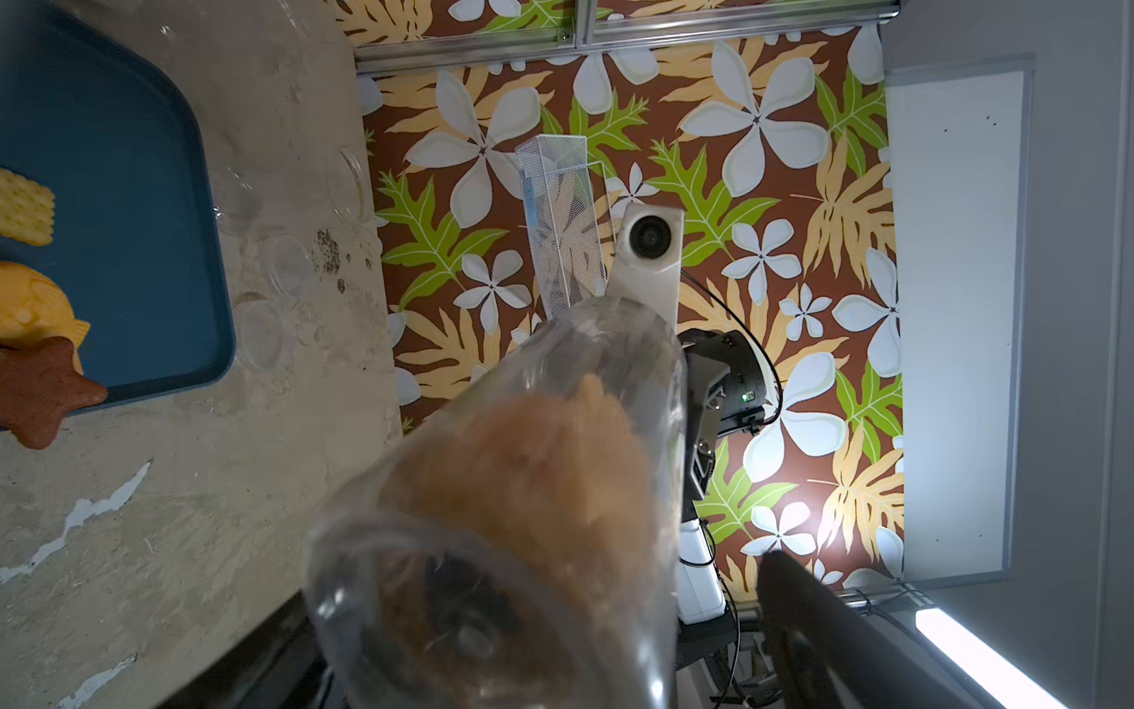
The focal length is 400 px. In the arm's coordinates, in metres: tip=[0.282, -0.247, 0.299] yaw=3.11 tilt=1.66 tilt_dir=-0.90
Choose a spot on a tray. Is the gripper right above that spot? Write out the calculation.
Tray: pixel (100, 134)
Going straight down, the gripper lands: left of the picture
Error right in the picture: about -0.255 m, after correcting for the viewing angle (in raw pixels, the point is right of the landing spot)
Error up in the picture: about 0.112 m
Picture right, in the arm's axes = (cos(yaw), sin(yaw)) = (cos(3.11), sin(3.11)) = (-1.000, 0.032)
Picture up, in the arm's axes = (-sin(yaw), cos(yaw)) = (-0.032, -1.000)
Move = error right * picture right + error up * picture up = -0.255 * (-1.000, 0.032) + 0.112 * (-0.032, -1.000) = (0.251, -0.120) m
Goal = tip + move = (0.282, -0.247) + (0.251, -0.120) = (0.533, -0.367) m
Distance to move = sqrt(0.251^2 + (-0.120)^2) = 0.278 m
Lined up (within 0.02 m)? 0.278 >= 0.02, so no
